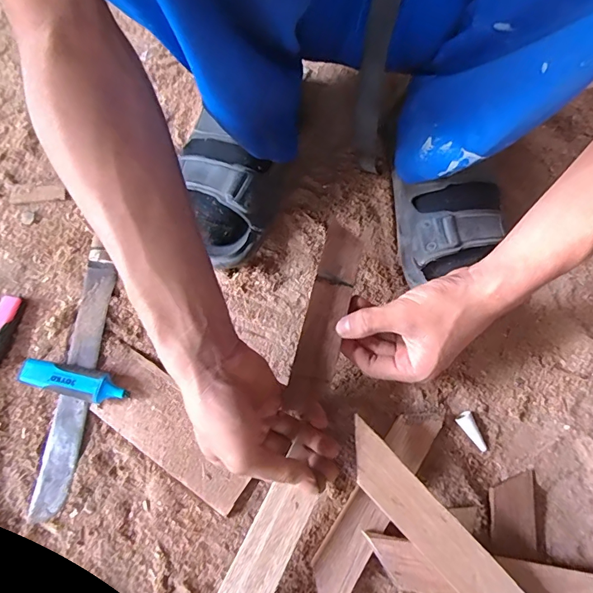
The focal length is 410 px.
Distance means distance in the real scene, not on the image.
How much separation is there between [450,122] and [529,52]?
0.347 ft

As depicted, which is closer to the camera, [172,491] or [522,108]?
[522,108]

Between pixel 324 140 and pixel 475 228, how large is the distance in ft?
0.704

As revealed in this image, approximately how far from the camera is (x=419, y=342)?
325 millimetres

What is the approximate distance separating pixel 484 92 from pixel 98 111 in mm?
263

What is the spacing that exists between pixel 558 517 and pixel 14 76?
2.573 ft

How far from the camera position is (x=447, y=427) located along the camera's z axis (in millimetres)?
385

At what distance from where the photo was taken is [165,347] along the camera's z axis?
11.06 inches

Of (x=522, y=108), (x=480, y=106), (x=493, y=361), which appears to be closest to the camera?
(x=522, y=108)

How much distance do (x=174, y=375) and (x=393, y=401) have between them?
8.40 inches

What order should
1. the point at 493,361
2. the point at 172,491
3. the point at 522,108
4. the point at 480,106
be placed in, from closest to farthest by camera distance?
the point at 522,108 → the point at 480,106 → the point at 172,491 → the point at 493,361

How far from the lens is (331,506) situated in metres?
0.353

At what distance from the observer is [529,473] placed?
1.227ft

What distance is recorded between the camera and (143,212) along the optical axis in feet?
0.906

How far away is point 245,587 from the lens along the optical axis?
29.8 cm

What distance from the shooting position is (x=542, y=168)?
509 mm

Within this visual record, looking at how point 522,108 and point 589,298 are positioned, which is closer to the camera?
point 522,108

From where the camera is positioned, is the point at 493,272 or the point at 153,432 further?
the point at 153,432

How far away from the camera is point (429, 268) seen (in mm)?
414

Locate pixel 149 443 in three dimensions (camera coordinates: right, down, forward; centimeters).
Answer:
(-13.1, 13.1, 36.5)

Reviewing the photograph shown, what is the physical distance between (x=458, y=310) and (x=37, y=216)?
17.49 inches

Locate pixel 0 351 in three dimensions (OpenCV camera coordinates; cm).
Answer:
(-28.6, 5.3, 39.7)

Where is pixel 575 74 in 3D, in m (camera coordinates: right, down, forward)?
(0.150, -0.119, 0.220)
